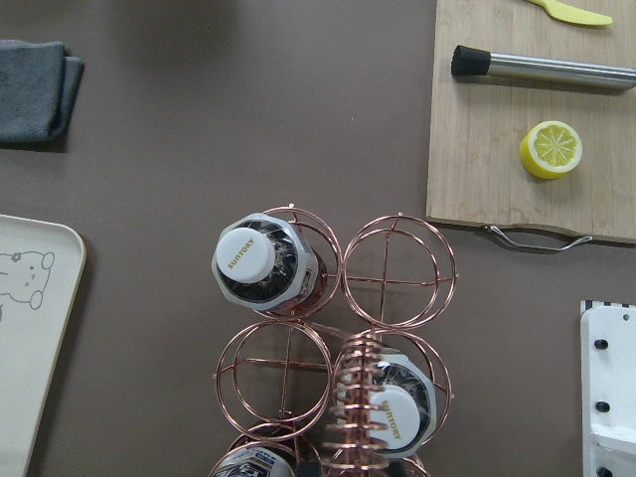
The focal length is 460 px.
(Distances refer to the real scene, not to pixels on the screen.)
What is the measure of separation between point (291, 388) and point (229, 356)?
70 mm

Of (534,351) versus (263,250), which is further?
(534,351)

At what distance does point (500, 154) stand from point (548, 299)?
163mm

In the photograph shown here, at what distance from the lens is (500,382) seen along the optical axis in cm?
46.4

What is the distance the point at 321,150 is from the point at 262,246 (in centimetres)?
24.4

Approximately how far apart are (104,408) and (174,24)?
1.414 ft

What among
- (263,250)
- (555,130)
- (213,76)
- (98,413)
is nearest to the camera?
(263,250)

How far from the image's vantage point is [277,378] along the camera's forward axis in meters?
0.459

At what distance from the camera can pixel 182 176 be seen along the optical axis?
503mm

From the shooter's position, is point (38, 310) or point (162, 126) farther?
point (162, 126)

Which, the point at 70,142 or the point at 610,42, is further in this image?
the point at 610,42

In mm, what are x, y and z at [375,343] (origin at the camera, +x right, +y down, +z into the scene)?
(40, 72, 327)

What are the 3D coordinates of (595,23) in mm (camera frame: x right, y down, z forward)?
(328, -258, 544)

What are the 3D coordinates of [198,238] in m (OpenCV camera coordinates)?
(-0.127, -0.003, 0.488)

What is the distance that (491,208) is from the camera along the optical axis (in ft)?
1.606

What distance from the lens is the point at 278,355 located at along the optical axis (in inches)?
18.26

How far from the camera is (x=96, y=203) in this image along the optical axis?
0.493 m

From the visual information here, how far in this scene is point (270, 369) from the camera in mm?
460

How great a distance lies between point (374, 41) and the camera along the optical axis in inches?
21.51

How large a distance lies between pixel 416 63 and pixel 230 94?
220 millimetres

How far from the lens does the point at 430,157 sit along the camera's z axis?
0.503 meters

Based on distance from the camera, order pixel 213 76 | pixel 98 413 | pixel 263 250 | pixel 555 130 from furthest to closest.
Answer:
pixel 213 76 → pixel 555 130 → pixel 98 413 → pixel 263 250

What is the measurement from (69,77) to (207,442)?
42.4 centimetres
